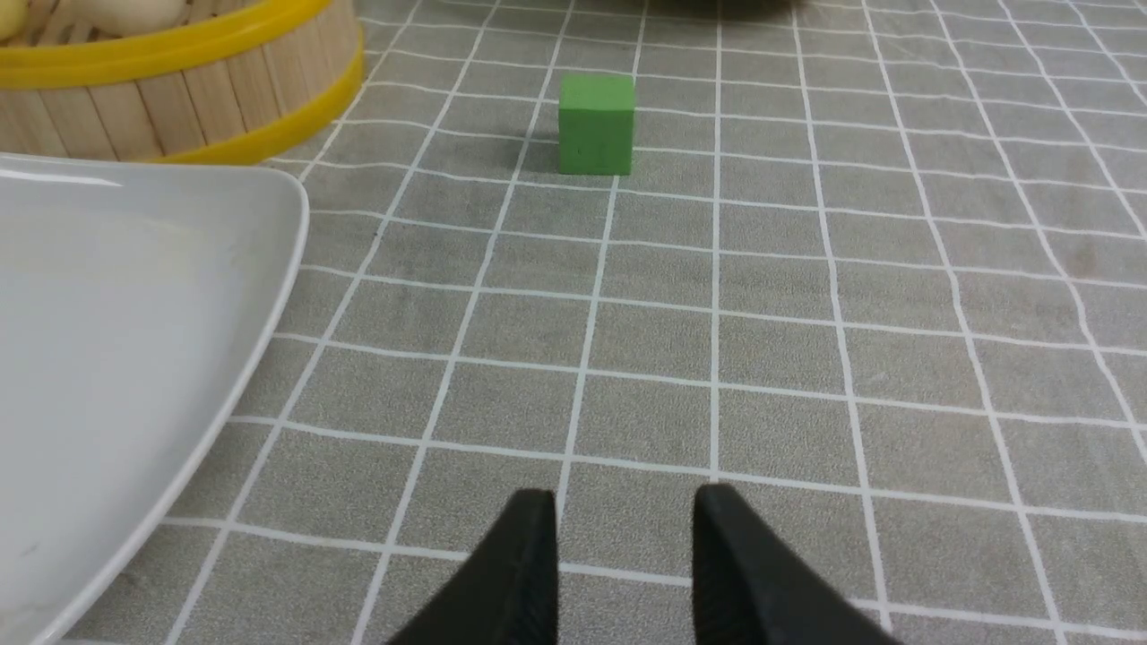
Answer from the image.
Before I do anything, I need to know how wide the green cube is. (Unit: mm) A rough figure will do. Answer in JSON.
=> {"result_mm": 32}
Work out how far the green cube is from the camera's viewpoint. (Unit: mm) A rough figure will do. Answer in JSON.
=> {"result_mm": 349}
